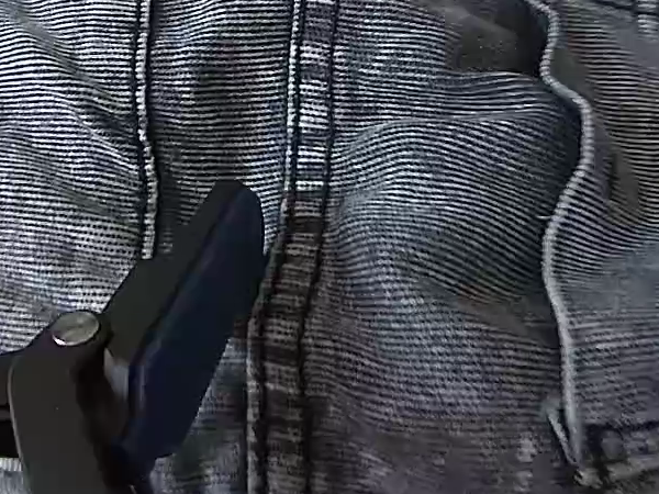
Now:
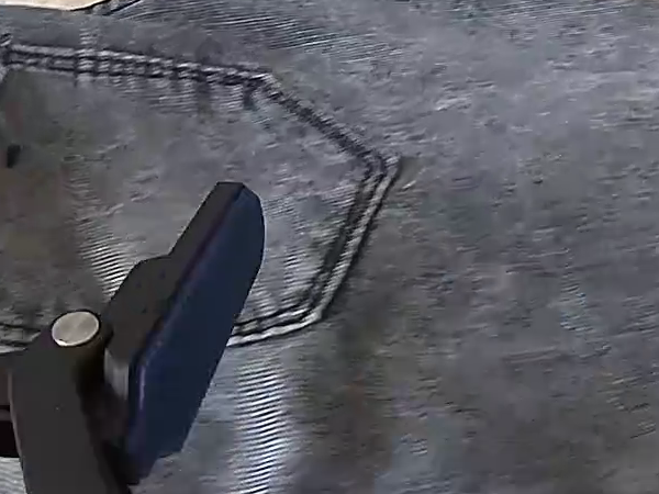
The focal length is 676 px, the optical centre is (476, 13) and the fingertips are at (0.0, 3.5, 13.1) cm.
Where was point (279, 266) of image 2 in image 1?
out of view
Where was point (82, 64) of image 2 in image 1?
[643, 1]
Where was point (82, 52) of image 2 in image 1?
out of view
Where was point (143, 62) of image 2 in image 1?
out of view
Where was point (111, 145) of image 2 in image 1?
out of view
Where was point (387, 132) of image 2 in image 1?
out of view
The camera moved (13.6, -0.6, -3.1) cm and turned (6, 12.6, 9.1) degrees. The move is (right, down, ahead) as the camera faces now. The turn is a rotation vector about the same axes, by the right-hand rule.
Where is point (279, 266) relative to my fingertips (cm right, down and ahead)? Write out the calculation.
In image 1: out of view, so can't triangulate
Depth by eye ≈ 16.1 cm
Right of the camera ≈ -5.1 cm
Down from the camera ≈ 6.5 cm
From the fingertips = (right, down, depth) - fingertips = (-5.1, 6.5, 16.1) - (0.0, 3.5, 13.1) = (-5.1, 3.0, 3.0) cm
Between the fingers? no
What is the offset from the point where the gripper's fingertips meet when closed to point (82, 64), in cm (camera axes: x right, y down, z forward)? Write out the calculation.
In image 1: (643, 1)
Lens distortion: too large to triangulate
Depth by eye ≈ 19.7 cm
Right of the camera ≈ -13.1 cm
Down from the camera ≈ 1.7 cm
From the fingertips = (right, down, depth) - fingertips = (-13.1, 1.7, 19.7) - (0.0, 3.5, 13.1) = (-13.1, -1.8, 6.6) cm
Between the fingers? no
